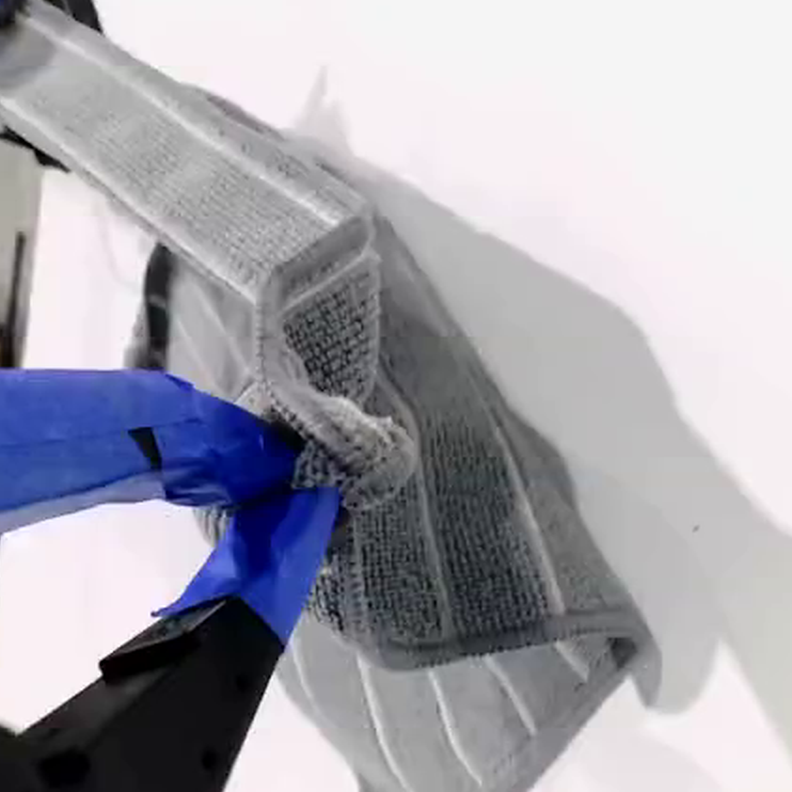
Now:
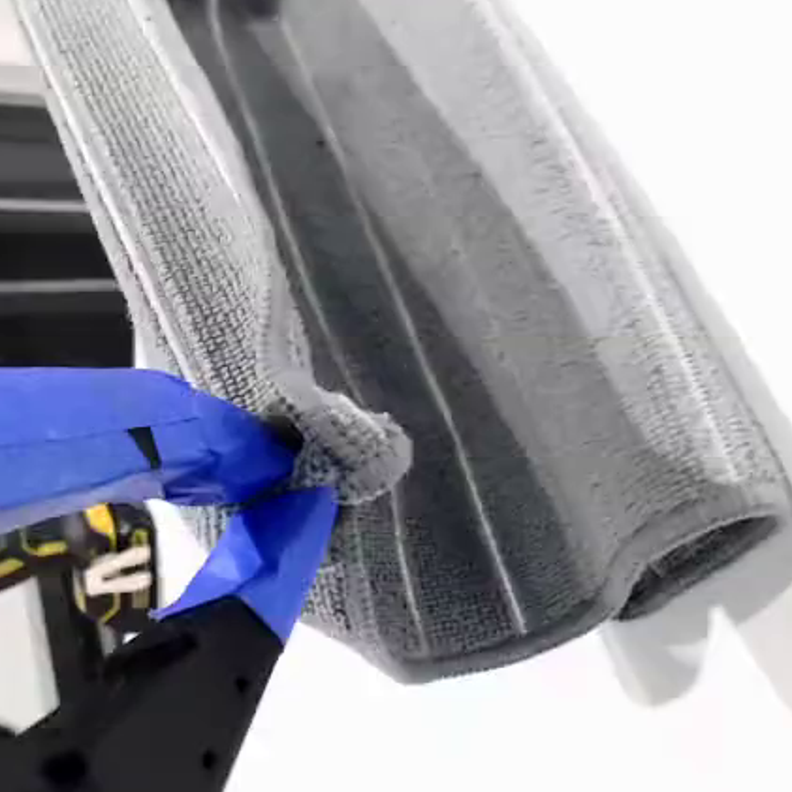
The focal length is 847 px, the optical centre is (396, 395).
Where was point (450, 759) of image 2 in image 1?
out of view
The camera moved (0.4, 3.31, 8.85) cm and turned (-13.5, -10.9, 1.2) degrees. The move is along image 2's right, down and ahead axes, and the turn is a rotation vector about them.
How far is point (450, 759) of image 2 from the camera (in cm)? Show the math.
In image 1: out of view, so can't triangulate
Depth ≈ 28.5 cm
